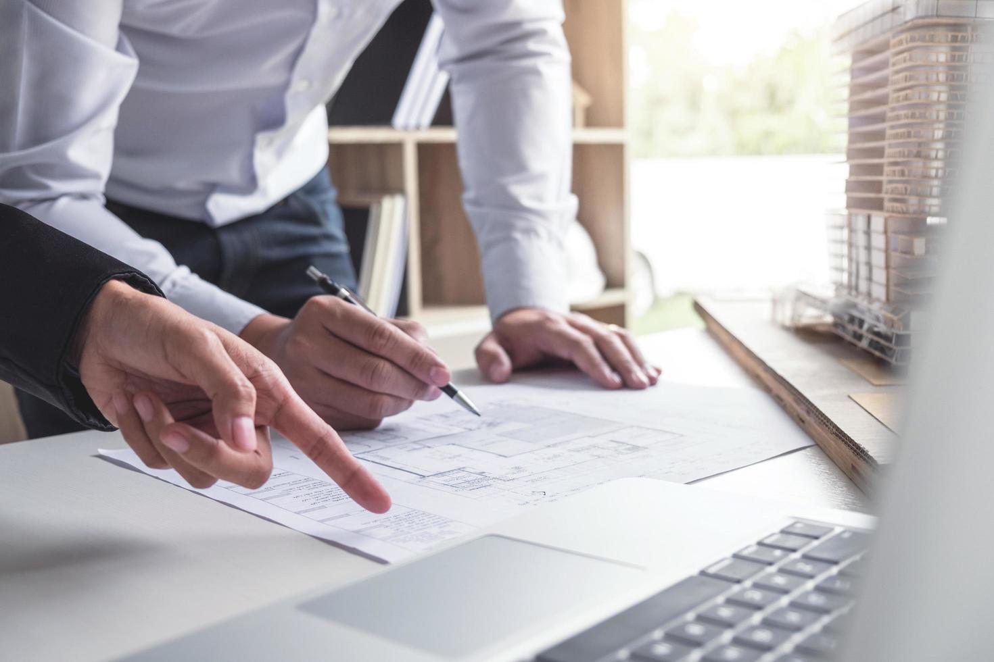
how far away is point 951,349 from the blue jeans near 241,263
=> 85.6 cm
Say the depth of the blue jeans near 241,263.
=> 119.5 cm
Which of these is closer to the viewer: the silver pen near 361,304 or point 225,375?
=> point 225,375
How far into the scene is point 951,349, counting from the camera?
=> 41.2 cm
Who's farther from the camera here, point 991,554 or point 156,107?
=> point 156,107
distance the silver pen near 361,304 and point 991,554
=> 58.1 cm
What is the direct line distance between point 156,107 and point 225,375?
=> 52.3 cm
